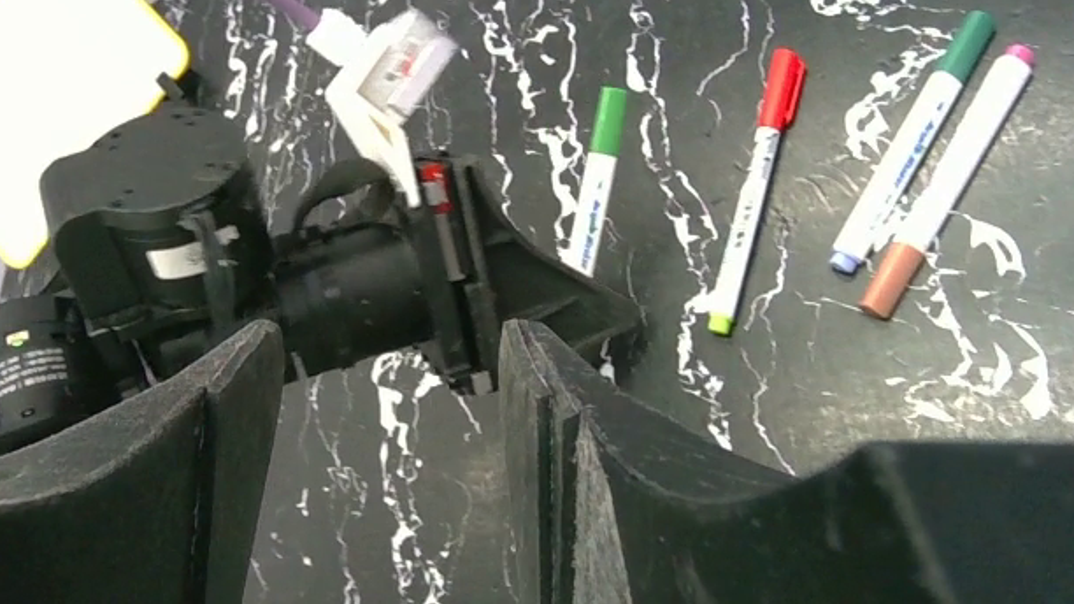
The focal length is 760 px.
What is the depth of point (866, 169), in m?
0.334
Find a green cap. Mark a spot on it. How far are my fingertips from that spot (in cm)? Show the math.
Where the fingertips would meet: pixel (388, 338), depth ≈ 14.9 cm
Green cap: pixel (974, 32), depth ≈ 31.6 cm
Ahead = object depth − fingertip depth = 31.6 − 14.9 = 16.7 cm
Right of the fingertips ≈ 23.6 cm
Down from the fingertips ≈ -10.8 cm
Distance = √(ahead² + right² + down²) = √(16.7² + 23.6² + (-10.8)²) = 30.9 cm
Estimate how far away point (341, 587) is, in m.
0.432
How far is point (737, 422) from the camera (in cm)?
33.2
